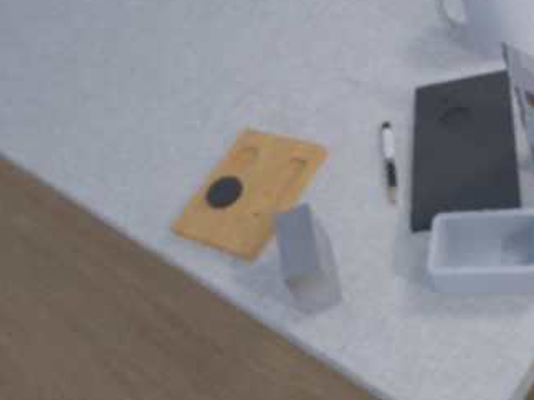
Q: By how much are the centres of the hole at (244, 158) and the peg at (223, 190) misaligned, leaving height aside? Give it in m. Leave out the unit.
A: 0.06
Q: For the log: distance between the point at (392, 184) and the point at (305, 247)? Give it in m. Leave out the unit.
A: 0.14
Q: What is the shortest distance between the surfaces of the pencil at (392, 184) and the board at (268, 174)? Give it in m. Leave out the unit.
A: 0.07
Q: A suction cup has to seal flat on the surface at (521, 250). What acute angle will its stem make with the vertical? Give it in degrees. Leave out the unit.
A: 0
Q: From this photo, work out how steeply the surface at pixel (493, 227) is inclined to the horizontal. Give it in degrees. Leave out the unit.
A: 90
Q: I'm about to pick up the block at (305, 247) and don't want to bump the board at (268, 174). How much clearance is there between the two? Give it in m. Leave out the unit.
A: 0.04
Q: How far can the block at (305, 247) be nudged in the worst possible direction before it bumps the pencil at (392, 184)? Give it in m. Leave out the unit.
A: 0.08
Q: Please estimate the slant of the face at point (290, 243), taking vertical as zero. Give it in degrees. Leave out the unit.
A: 90
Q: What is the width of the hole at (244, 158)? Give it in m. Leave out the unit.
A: 0.04
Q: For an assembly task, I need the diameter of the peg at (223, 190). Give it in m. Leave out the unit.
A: 0.05
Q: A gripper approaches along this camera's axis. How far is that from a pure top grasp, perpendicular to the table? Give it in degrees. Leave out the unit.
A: 47
